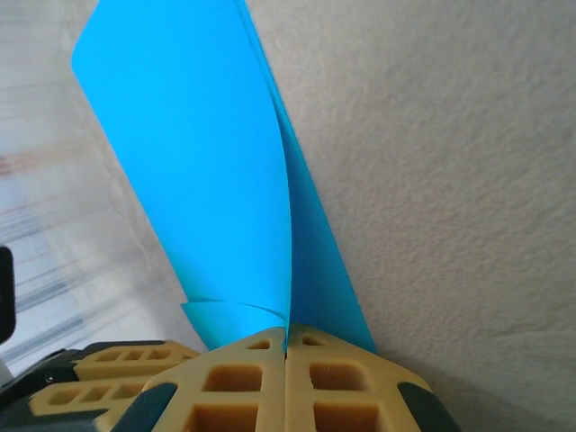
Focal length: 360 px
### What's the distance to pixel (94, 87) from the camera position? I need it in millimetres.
Around 138 mm.

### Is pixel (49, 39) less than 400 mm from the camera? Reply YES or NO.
YES

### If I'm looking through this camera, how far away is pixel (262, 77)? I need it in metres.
It's about 0.073 m away.

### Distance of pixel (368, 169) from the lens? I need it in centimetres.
6.3 cm or so.

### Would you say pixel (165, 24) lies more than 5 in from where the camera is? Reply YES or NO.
NO

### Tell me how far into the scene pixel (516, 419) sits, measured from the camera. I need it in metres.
It's 0.061 m away.

